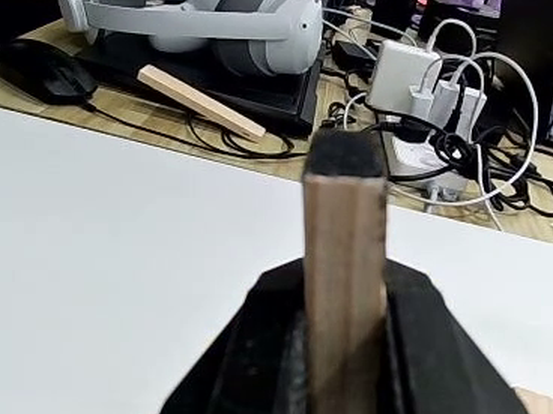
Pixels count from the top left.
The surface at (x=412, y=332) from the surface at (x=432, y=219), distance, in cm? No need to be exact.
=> 39 cm
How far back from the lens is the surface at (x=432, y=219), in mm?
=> 427 mm
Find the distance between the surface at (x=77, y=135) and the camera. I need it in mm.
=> 425 mm
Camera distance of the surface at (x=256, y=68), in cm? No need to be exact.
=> 55 cm
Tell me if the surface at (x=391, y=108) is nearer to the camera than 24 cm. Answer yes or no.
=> no
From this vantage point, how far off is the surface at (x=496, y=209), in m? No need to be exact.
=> 0.45 m
